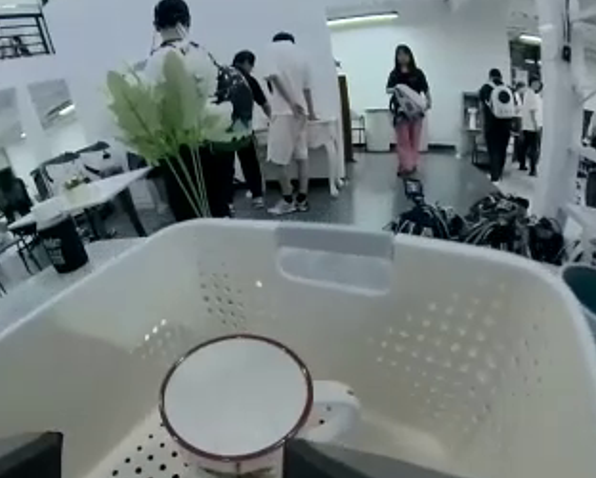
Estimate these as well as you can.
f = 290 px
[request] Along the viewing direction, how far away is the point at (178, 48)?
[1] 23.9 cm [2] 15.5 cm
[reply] [1] 23.9 cm
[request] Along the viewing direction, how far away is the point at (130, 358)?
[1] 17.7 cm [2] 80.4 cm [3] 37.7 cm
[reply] [1] 17.7 cm
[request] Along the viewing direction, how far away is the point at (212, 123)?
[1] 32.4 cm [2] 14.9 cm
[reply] [1] 32.4 cm
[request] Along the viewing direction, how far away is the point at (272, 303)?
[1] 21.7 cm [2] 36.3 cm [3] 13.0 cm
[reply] [1] 21.7 cm
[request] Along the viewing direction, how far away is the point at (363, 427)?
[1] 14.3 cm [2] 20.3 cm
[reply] [2] 20.3 cm
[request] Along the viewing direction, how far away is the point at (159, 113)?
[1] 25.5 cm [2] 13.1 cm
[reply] [1] 25.5 cm
